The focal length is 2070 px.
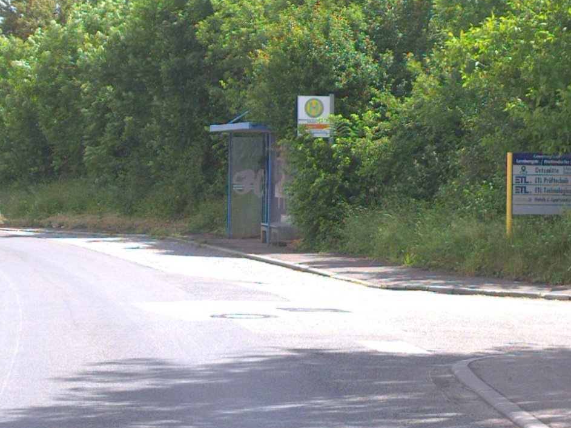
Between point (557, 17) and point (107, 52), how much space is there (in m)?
38.9

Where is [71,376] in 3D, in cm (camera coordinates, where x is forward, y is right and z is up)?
(1607, -166, -125)

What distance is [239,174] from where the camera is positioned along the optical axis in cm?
6132

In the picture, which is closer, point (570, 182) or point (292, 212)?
point (570, 182)

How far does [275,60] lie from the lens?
54.1m

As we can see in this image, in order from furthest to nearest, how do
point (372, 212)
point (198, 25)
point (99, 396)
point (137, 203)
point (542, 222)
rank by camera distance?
1. point (137, 203)
2. point (198, 25)
3. point (372, 212)
4. point (542, 222)
5. point (99, 396)

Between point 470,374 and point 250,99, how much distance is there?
3733 cm

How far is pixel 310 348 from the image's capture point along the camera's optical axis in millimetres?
18728

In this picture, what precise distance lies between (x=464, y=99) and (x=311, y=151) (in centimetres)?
463

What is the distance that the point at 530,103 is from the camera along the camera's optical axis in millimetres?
36593

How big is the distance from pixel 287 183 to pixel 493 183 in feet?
26.6

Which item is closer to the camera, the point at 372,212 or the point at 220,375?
the point at 220,375

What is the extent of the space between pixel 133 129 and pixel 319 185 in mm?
26286

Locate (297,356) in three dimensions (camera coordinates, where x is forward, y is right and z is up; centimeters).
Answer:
(1802, 10, -123)

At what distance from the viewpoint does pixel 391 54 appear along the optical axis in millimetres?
46736

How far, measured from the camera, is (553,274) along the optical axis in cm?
3431

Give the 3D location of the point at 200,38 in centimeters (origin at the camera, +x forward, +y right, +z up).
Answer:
(6142, -253, 517)

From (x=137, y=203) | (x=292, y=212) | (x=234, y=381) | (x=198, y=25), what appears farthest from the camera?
(x=137, y=203)

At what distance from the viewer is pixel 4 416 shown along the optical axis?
1350 cm

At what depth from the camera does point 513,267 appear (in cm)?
3529

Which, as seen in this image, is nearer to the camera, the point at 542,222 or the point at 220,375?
the point at 220,375

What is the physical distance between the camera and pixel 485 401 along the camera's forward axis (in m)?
14.1

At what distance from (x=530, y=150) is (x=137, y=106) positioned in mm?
27719
